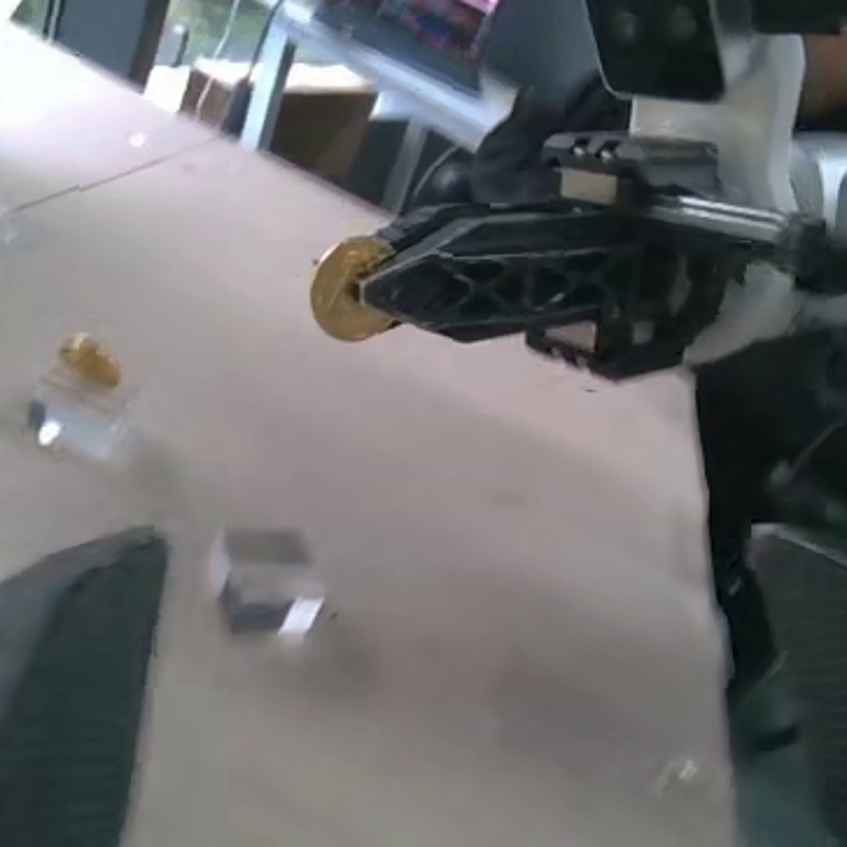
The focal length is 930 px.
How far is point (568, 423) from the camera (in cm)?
49.2
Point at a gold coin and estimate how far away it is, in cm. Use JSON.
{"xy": [339, 309], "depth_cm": 22.1}
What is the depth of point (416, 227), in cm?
22.6
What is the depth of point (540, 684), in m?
0.313
